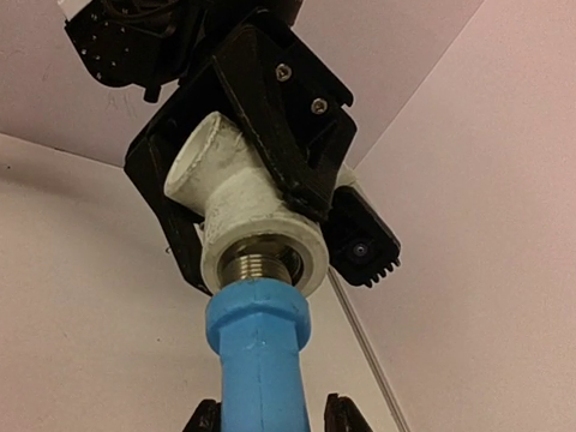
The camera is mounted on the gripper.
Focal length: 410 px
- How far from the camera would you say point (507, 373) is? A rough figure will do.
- Approximately 21 inches.
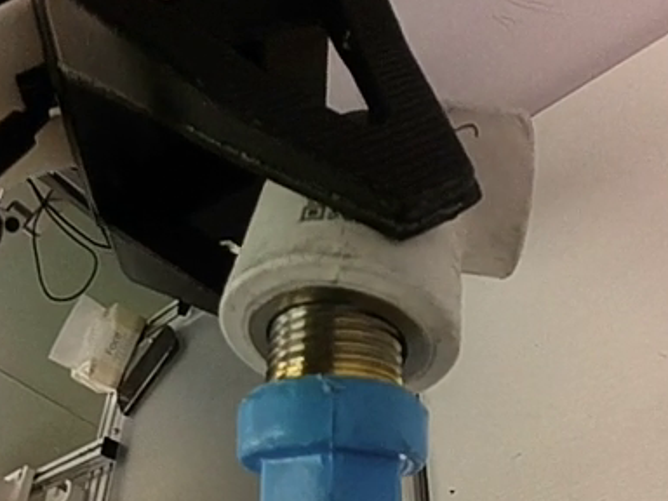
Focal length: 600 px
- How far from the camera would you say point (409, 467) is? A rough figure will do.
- Approximately 3 inches.
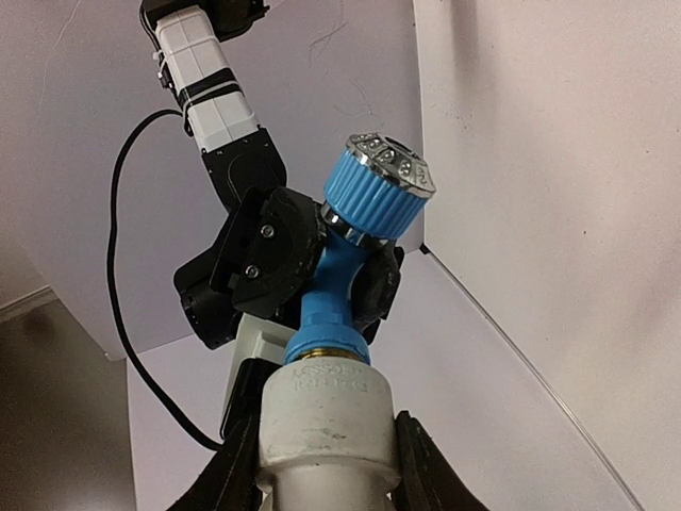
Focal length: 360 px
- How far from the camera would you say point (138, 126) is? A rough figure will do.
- Approximately 23 inches.
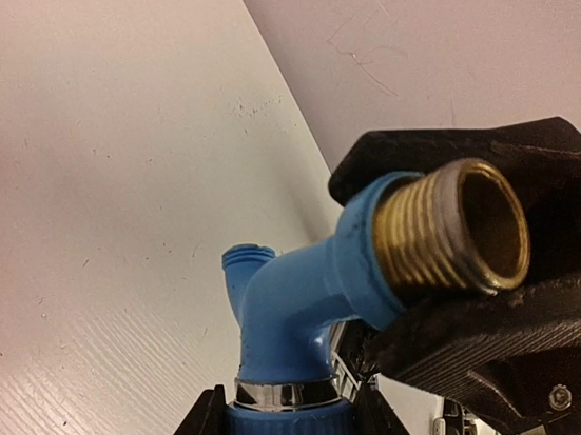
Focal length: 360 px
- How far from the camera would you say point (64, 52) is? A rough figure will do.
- Approximately 9 inches.
